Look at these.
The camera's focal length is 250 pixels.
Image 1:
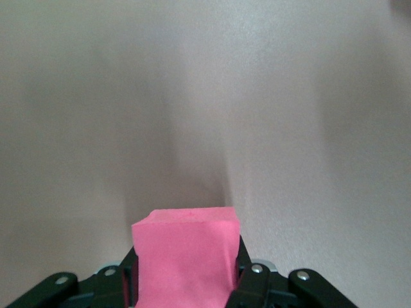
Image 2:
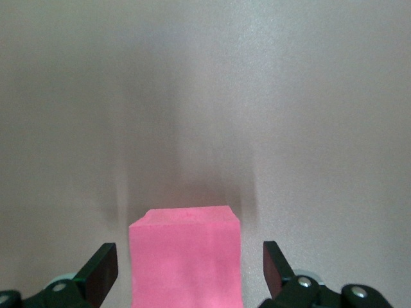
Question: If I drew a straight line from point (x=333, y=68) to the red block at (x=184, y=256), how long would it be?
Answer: 7.2 inches

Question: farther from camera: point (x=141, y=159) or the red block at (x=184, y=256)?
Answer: point (x=141, y=159)

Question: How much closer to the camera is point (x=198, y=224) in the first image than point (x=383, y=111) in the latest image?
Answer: 2.7 inches

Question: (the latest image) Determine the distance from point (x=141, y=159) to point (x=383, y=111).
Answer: 7.7 inches

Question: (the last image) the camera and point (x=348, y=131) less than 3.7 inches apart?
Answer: nope

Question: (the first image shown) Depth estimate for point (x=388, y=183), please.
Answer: 7.9 inches

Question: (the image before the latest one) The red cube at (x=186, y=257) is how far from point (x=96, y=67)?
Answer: 6.9 inches

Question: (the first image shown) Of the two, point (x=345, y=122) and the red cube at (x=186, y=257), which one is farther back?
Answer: point (x=345, y=122)

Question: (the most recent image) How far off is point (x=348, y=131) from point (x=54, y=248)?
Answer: 9.5 inches

